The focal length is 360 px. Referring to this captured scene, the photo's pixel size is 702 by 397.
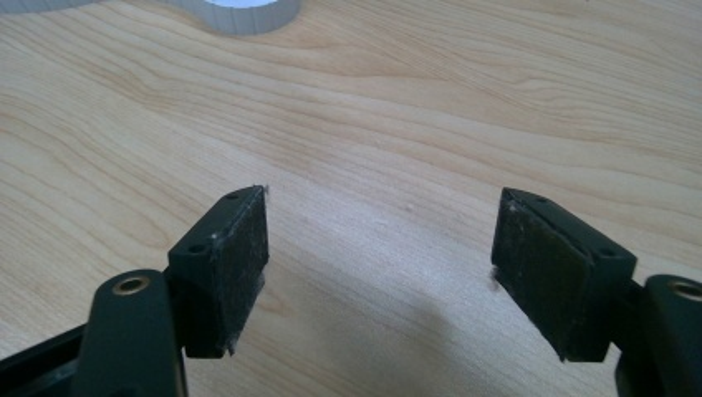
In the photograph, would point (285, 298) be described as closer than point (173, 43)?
Yes

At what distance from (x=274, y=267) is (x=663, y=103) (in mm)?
209

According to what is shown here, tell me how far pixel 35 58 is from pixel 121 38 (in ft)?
0.13

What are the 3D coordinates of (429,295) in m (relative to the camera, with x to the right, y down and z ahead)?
(0.028, 0.034, 0.125)

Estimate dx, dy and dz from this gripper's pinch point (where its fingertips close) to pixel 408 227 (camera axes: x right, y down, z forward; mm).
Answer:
(13, 5, 26)

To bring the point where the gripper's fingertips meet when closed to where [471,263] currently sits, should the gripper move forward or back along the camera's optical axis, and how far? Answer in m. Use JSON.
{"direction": "forward", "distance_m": 0.020}

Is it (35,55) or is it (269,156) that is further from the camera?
(35,55)

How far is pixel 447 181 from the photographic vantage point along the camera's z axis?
0.15 metres

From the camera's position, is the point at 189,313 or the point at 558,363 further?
the point at 558,363

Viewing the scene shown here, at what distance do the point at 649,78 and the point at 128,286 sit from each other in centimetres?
25.1

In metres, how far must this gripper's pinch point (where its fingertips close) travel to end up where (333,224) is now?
0.03

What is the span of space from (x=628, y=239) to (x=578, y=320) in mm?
99

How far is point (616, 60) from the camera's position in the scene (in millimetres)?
198

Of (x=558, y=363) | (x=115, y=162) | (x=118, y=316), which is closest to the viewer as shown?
(x=118, y=316)

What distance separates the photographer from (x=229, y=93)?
167 mm

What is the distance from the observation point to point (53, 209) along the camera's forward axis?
13.3 cm

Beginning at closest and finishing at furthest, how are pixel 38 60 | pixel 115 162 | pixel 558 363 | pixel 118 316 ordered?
pixel 118 316 < pixel 558 363 < pixel 115 162 < pixel 38 60

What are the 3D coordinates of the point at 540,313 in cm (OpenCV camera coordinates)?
(4.3, 2.6, 8.1)

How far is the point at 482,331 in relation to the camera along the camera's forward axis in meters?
0.12

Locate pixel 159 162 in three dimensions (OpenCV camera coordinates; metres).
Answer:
(-0.077, -0.014, 0.146)

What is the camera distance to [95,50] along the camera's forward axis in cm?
17.6

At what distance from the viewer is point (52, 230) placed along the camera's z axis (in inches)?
5.06

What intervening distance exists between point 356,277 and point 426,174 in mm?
54

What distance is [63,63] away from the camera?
170 millimetres

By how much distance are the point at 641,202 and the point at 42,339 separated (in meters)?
0.23

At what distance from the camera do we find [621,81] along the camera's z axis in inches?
7.46

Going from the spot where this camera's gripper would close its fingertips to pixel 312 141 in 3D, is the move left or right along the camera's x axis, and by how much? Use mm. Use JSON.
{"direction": "left", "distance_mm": 25}
